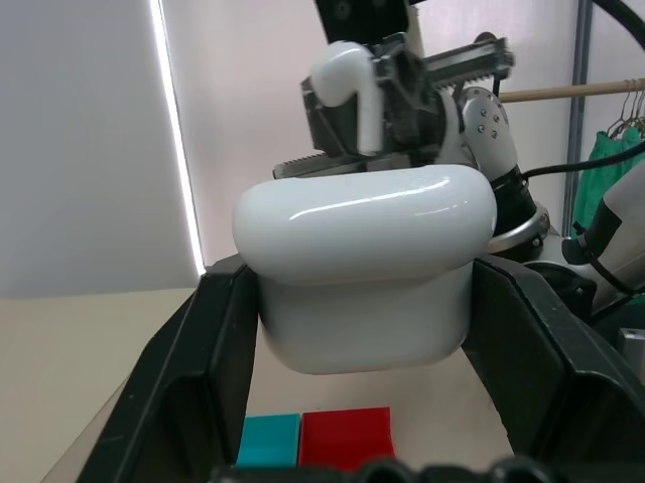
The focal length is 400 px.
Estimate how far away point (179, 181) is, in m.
0.944
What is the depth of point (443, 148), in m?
0.164
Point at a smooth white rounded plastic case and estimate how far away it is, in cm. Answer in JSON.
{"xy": [361, 257], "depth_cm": 7.5}
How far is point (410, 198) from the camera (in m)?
0.075
